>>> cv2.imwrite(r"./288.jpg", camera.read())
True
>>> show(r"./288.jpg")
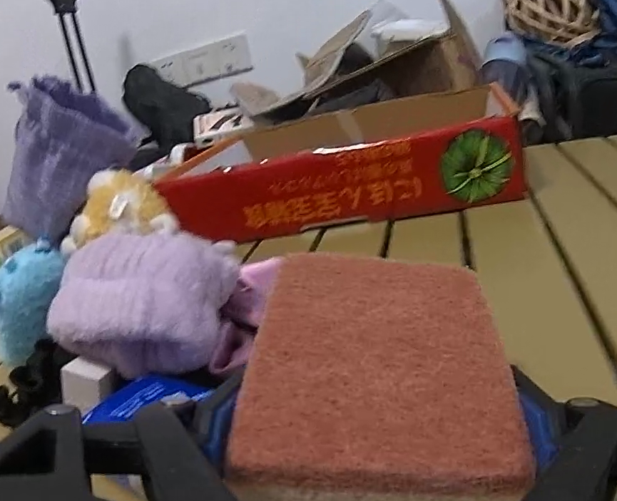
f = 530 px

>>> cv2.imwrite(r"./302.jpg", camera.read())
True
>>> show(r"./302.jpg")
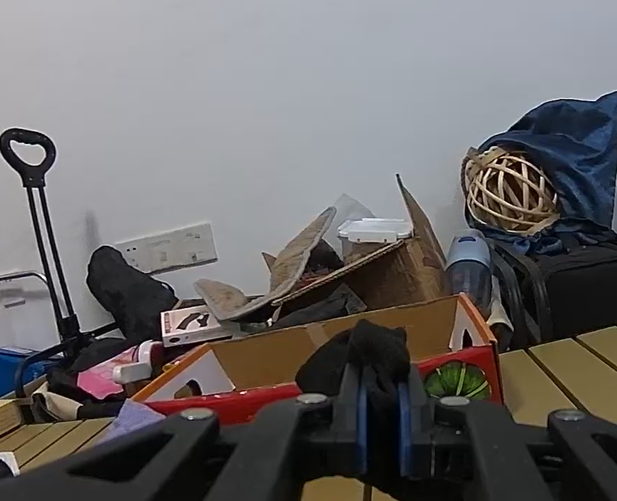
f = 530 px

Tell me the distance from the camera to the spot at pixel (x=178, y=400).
Around 44.1 cm.
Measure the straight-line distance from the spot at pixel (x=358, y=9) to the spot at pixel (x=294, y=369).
~88.8 cm
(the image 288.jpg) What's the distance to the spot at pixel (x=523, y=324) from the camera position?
Somewhere near 24.6 cm.
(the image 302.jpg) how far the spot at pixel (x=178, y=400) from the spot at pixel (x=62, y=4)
130.5 cm
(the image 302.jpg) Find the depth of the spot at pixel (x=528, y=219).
Maybe 95.7 cm.
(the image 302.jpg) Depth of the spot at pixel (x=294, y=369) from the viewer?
It's about 65.7 cm away.
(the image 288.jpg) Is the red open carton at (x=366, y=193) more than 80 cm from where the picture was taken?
No.
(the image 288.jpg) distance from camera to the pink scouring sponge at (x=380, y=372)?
Roughly 11.4 cm.
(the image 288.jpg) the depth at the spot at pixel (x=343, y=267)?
15.3 cm.
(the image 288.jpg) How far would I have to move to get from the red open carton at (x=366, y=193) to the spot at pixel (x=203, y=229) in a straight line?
I'd say 15.5 cm.
